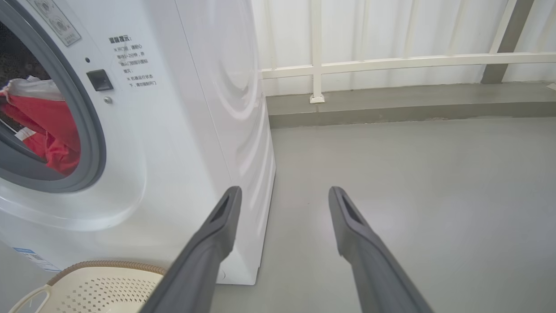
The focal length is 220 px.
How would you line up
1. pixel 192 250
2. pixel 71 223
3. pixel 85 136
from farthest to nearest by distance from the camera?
pixel 71 223, pixel 85 136, pixel 192 250

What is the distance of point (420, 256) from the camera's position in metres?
0.470

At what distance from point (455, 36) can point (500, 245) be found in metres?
0.907

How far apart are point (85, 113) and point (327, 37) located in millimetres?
1002

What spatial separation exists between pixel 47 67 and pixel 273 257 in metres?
0.498

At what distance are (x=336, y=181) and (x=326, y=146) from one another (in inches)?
8.52

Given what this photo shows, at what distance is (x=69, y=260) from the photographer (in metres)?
0.452

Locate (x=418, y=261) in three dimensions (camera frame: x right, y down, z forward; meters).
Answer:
(0.311, 0.232, 0.460)

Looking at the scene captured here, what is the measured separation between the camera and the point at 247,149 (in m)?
0.438

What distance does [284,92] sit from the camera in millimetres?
1172

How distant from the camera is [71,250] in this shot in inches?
16.52

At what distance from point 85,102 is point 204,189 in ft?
0.543

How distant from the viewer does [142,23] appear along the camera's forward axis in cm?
18.3

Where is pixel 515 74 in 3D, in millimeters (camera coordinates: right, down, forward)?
(1121, -390, 1004)

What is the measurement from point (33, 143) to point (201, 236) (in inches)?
19.37

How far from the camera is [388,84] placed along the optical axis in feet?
3.818

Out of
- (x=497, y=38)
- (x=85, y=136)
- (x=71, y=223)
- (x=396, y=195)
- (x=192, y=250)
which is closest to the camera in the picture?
(x=192, y=250)

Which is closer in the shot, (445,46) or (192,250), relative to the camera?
(192,250)

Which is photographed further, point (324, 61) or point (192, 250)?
point (324, 61)

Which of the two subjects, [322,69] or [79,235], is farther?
[322,69]

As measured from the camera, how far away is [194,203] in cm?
29.9

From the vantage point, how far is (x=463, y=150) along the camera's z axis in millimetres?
762

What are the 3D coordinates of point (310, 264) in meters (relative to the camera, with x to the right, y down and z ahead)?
(0.074, 0.250, 0.487)
